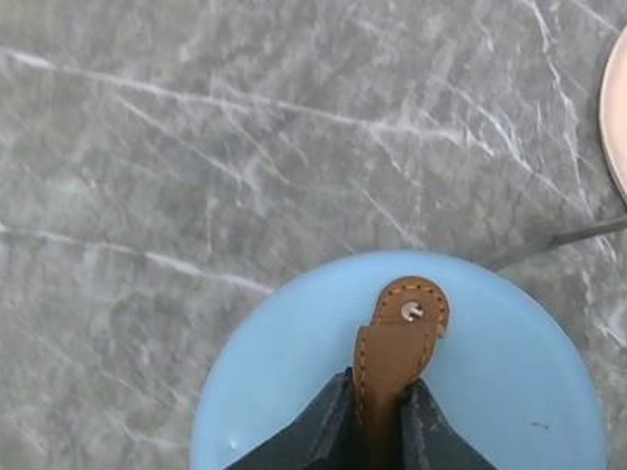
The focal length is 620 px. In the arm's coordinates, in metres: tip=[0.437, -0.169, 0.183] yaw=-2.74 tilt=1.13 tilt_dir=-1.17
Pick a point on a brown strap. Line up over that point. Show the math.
Brown strap: at (395, 345)
Where the gripper would land: (381, 390)
Offset right in the picture ≈ 0.004 m
Offset up in the picture ≈ 0.009 m
Picture right, in the arm's axes = (cos(yaw), sin(yaw)) = (cos(-2.74), sin(-2.74)) = (-0.920, -0.391)
Picture up, in the arm's axes = (-sin(yaw), cos(yaw)) = (0.391, -0.920)
Move = offset right * picture right + offset up * picture up = 0.004 * (-0.920, -0.391) + 0.009 * (0.391, -0.920) = (0.000, -0.010) m
New position = tip + move = (0.437, -0.169) + (0.000, -0.010) = (0.437, -0.179) m
Length of the move = sqrt(0.000^2 + (-0.010)^2) = 0.010 m
Lined up before moving (within 0.02 m)? 0.010 < 0.02, so yes
